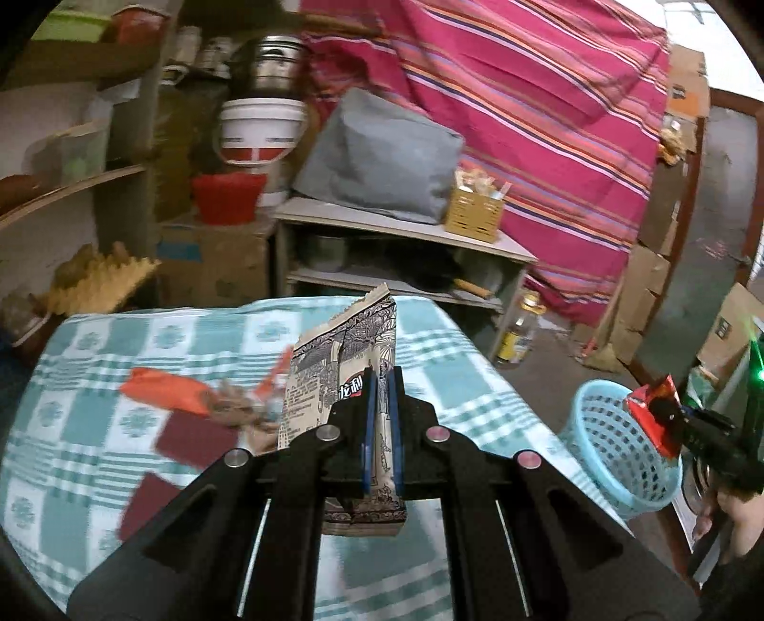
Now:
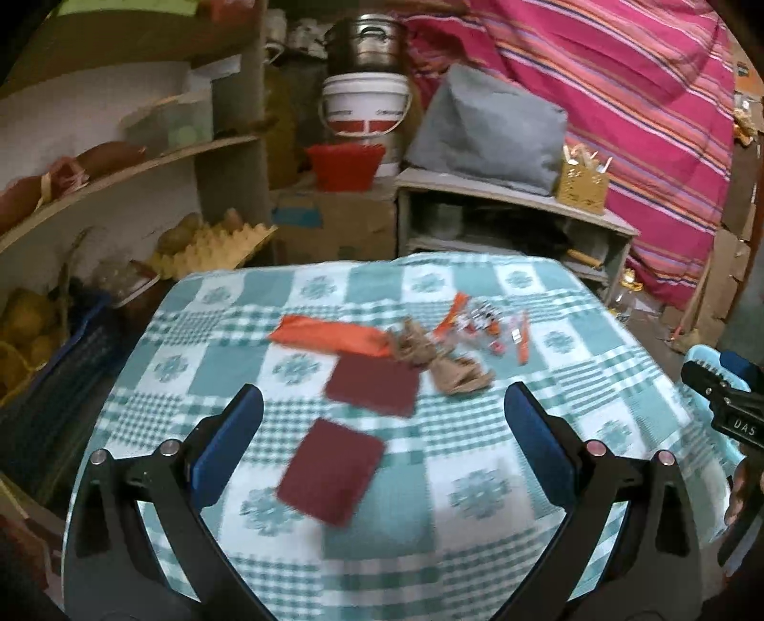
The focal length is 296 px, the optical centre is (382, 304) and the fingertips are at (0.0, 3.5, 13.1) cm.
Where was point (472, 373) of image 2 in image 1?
[276, 441]
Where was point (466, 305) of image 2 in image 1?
[292, 362]
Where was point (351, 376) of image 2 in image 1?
[177, 433]
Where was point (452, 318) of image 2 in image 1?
[274, 377]
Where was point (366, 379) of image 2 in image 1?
[190, 436]
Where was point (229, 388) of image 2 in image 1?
[88, 436]
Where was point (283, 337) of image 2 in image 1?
[131, 390]
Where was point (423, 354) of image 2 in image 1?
[238, 416]
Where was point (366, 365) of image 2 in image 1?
[190, 423]
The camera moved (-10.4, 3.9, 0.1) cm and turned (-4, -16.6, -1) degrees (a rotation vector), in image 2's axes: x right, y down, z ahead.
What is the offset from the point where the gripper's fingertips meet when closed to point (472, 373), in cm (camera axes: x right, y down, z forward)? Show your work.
Match in image 1: (276, 441)
Lens distortion: too large to triangulate
Depth ≈ 26.4 cm
Right of the camera ≈ 8.6 cm
Down from the camera ≈ 6.6 cm
Offset = (right, down, depth) − fingertips = (8.6, 6.6, 26.4) − (0.0, 3.5, 13.1) = (8.6, 3.1, 13.3) cm
Between the fingers? no
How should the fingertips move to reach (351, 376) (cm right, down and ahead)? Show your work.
Match in image 1: (177, 433)
Lens distortion: too large to triangulate
Depth ≈ 27.7 cm
Right of the camera ≈ -2.9 cm
Down from the camera ≈ 7.0 cm
Offset = (right, down, depth) − fingertips = (-2.9, 7.0, 27.7) − (0.0, 3.5, 13.1) = (-2.9, 3.5, 14.6) cm
Between the fingers? no
